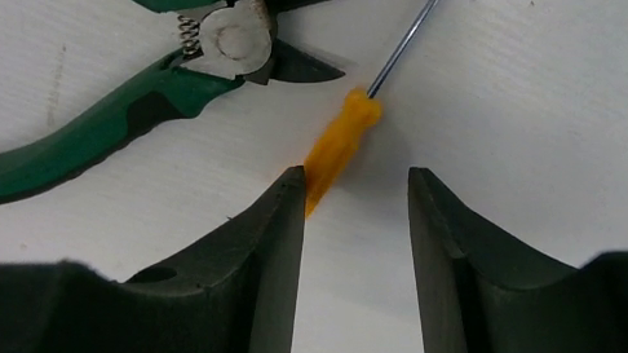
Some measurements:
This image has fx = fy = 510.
(1) If the arm adds an item to the left end of the row formed by the small orange screwdriver at column 336, row 146 and the green pliers at column 230, row 45, which one does it go next to, the green pliers at column 230, row 45 or the small orange screwdriver at column 336, row 146?
Solution: The green pliers.
(2) If you sort the green pliers at column 230, row 45 and the small orange screwdriver at column 336, row 146 by x ascending, which is at index 0, the small orange screwdriver at column 336, row 146 or the green pliers at column 230, row 45?
Solution: The green pliers.
